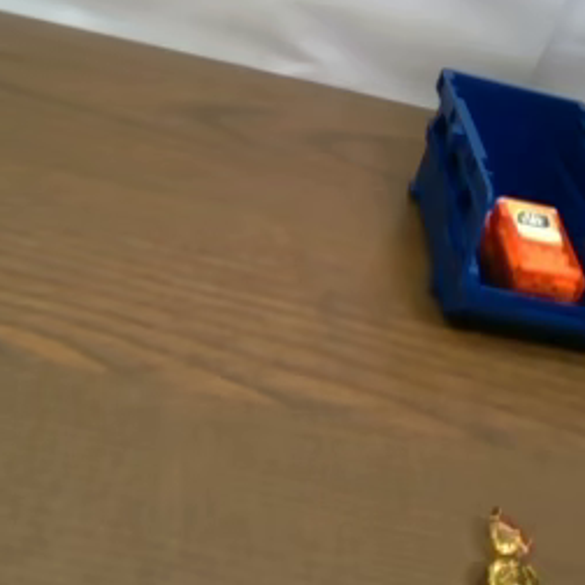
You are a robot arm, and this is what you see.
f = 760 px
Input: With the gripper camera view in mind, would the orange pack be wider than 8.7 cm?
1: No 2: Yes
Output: 1
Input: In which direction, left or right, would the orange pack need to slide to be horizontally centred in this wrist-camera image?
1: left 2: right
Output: 1
